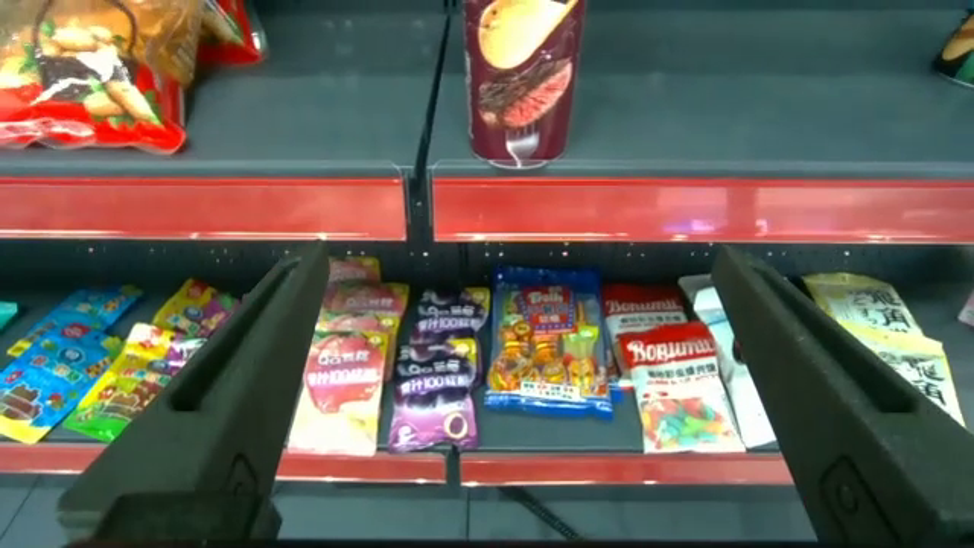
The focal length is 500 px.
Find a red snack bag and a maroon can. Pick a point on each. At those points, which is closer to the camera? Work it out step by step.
Red snack bag: pixel (96, 54), depth ≈ 31.9 cm
Maroon can: pixel (522, 31), depth ≈ 25.4 cm
Compare the depths: 25.4 < 31.9
Closer to the camera: maroon can
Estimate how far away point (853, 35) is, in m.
0.467
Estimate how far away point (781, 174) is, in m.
0.308
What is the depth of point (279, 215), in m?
0.322
